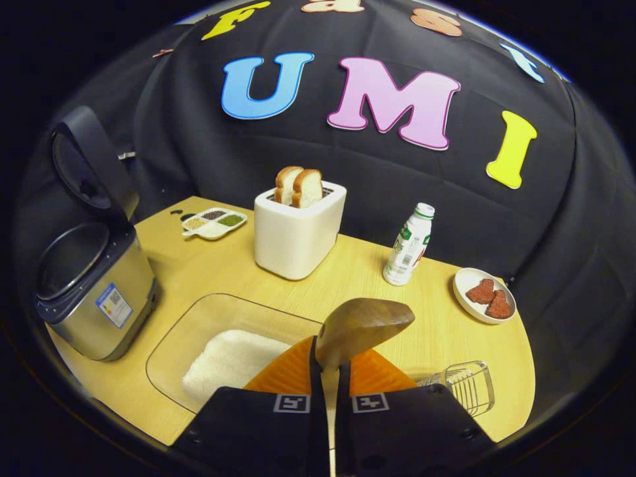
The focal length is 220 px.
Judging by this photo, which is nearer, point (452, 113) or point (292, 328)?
point (292, 328)

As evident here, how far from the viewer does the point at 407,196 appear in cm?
59.1

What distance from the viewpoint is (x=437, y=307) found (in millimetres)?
376

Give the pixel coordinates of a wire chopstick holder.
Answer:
(466,385)

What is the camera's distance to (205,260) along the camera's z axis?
0.427 m

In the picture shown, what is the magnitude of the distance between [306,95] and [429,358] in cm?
76.6

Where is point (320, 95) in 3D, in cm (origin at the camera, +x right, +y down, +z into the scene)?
(0.1, -46.7, 48.5)

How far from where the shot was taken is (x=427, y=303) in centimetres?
38.5

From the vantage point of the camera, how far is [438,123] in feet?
1.461

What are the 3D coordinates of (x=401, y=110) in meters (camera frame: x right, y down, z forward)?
(0.226, -0.405, 0.458)

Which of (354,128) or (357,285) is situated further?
(354,128)

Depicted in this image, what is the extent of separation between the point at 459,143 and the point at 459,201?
0.674ft

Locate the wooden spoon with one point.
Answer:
(360, 324)

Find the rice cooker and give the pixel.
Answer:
[95, 292]

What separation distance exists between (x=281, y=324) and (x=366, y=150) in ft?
1.768

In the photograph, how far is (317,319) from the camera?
13.10 inches

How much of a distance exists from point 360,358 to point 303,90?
27.19 inches

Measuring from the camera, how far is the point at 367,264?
49.5 cm

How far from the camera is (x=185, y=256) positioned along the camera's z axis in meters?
0.429

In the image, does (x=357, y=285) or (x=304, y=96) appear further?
(x=304, y=96)
